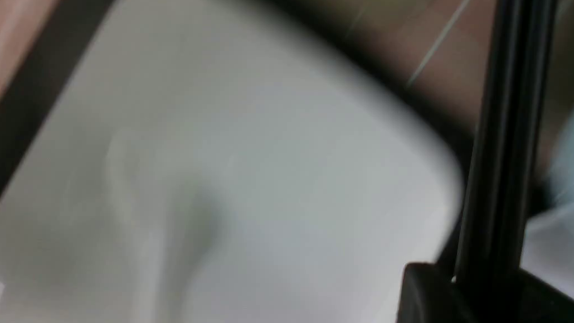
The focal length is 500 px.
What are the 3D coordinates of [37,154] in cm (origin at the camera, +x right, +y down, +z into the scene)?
(-15.5, -0.4, 31.2)

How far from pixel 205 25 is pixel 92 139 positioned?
9.8 cm

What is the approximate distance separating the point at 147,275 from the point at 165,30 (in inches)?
5.77

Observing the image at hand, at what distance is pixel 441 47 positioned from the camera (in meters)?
0.284

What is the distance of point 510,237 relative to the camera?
10.7cm

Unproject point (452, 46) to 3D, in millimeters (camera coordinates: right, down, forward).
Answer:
(91, -64, 283)

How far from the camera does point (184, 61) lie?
0.298 meters

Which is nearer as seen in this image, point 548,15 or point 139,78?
point 548,15

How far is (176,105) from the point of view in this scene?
30.1 cm

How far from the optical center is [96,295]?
0.308 meters

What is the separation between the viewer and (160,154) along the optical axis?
30.3 cm

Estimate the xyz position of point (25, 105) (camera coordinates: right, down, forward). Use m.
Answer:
(-0.163, -0.035, 0.315)

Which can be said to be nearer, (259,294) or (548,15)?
(548,15)

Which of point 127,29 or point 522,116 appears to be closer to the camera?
point 522,116

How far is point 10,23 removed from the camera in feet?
1.048

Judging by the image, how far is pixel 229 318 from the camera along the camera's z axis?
0.977ft

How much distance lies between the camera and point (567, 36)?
0.913 ft

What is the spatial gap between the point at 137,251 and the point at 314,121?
13.3 centimetres

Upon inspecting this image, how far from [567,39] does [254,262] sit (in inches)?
8.33

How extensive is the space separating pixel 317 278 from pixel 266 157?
0.250ft

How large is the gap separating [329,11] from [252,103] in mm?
67
